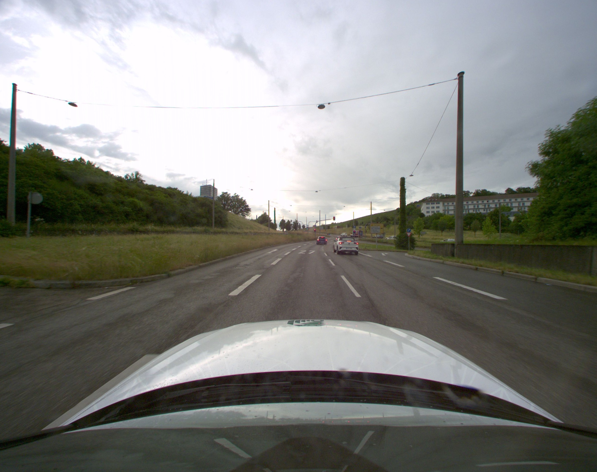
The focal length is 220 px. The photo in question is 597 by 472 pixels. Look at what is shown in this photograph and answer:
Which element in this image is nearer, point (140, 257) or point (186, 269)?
point (140, 257)

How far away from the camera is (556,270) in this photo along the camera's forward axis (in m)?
8.42

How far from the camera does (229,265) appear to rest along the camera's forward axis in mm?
11676

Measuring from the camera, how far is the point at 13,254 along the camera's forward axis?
7.25 meters

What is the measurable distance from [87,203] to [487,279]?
111 feet

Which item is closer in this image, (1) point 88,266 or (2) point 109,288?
(2) point 109,288

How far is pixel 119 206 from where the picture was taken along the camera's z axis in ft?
93.4

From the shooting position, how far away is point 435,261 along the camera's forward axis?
14.0 meters

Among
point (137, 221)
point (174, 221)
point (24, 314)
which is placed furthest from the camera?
point (174, 221)

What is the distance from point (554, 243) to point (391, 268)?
20.7 feet

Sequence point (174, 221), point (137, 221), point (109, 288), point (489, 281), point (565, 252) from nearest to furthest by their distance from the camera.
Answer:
point (109, 288) < point (489, 281) < point (565, 252) < point (137, 221) < point (174, 221)

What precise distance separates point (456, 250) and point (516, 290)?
29.4 feet

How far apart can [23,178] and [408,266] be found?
30.7 meters

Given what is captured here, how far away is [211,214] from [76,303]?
153 ft

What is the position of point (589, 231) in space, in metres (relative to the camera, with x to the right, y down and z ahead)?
(11.63, -0.12, 9.06)

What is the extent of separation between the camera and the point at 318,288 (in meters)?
6.68

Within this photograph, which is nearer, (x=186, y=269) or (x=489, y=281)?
(x=489, y=281)

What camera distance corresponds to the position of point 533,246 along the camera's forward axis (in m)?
9.43

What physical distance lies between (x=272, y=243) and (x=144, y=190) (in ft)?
81.4

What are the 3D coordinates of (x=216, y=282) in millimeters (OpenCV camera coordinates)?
(-2860, 1564, 7428)

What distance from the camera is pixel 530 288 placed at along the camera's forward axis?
22.1 ft

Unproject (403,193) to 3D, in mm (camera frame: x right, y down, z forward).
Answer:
(16585, -6597, 36750)

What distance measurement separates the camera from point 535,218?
1099 centimetres
